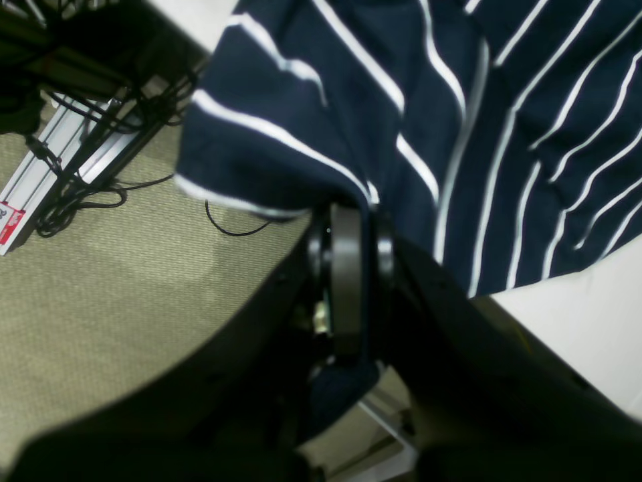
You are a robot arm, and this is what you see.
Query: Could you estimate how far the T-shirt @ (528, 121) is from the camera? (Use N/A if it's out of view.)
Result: 16.9 cm
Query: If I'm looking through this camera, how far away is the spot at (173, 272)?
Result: 91.2 cm
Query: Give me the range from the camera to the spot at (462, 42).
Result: 14.5 cm
